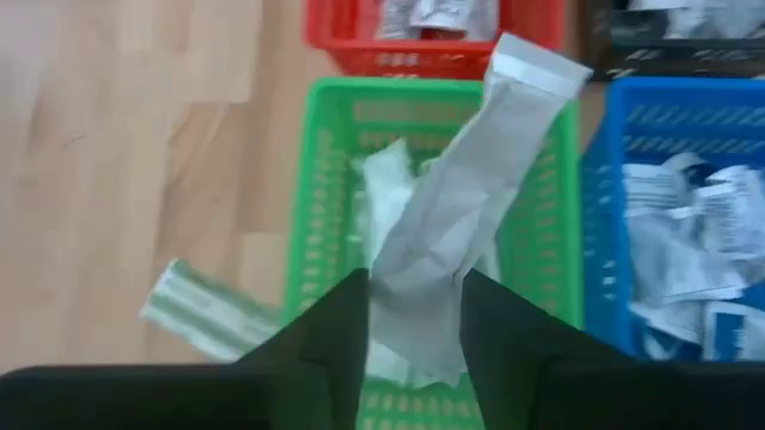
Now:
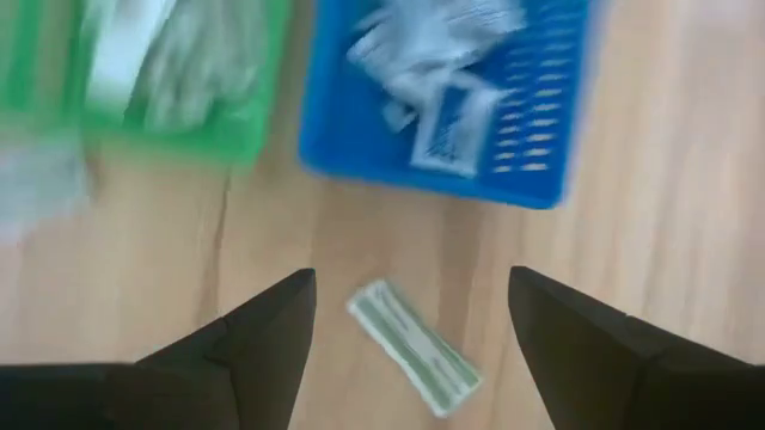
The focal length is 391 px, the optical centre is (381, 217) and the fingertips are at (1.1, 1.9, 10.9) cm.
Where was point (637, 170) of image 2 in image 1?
out of view
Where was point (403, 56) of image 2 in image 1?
[657, 300]
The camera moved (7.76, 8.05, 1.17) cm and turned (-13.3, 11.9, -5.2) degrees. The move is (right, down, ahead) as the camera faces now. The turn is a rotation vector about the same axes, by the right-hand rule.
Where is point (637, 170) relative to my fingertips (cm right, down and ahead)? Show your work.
Same point in image 1: out of view, so can't triangulate
Depth by eye ~ 24.7 cm
Right of the camera ~ 16.4 cm
Down from the camera ~ -3.0 cm
Offset = (right, down, depth) - fingertips = (16.4, -3.0, 24.7) - (1.1, 1.9, 10.9) = (15.3, -4.9, 13.8) cm
Would closing now pinch that exact spot? no
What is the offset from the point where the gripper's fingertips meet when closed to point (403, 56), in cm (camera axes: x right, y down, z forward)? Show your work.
Same point in image 1: (657, 300)
Lens distortion: small
Without the rotation = (657, 300) rotated by (13.3, -11.9, 5.2) degrees = (541, 222)
Disparity in y = 222 - 56 = 166 px
Pixels from centre = 222 - 217 = 5 px
Depth = (focal length * move down - pixels from centre * move ahead) / disparity = (391 * 8.05 - 5 * 1.17) / 166 = (3147.55 - 5.85) / 166 = 3141.7 / 166 = 18.9 cm
Right of the camera = (x - centre x) * depth / focal length = (403 - 381) * 18.9 / 391 = 1.1 cm
Down from the camera = (y - centre y) * depth / focal length = (56 - 217) * 18.9 / 391 = -7.8 cm
Offset = (right, down, depth) - fingertips = (1.1, -7.8, 18.9) - (1.1, 1.9, 10.9) = (0.0, -9.7, 8.0) cm
Would closing now pinch that exact spot? no
